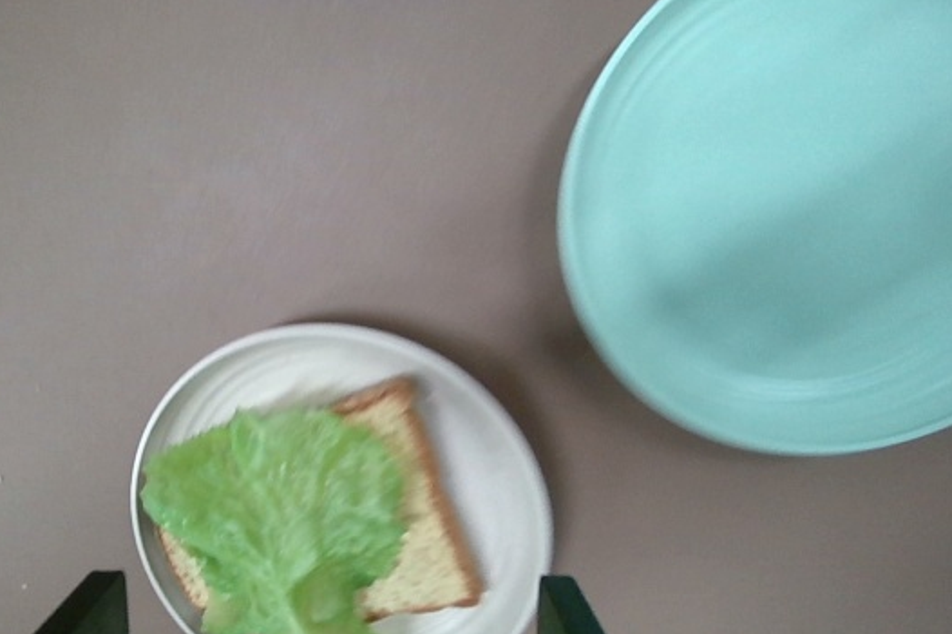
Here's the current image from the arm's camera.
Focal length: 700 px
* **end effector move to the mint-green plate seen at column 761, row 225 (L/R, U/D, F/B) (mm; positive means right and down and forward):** (163, -90, 126)
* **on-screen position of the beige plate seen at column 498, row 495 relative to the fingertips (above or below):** above
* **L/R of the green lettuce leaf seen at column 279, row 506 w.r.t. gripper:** left
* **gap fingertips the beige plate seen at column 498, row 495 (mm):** 175
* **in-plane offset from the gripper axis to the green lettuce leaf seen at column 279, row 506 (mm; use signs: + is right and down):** (-34, 30)
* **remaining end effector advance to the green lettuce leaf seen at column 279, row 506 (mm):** 137
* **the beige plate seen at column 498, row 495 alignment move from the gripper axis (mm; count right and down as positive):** (64, 33)
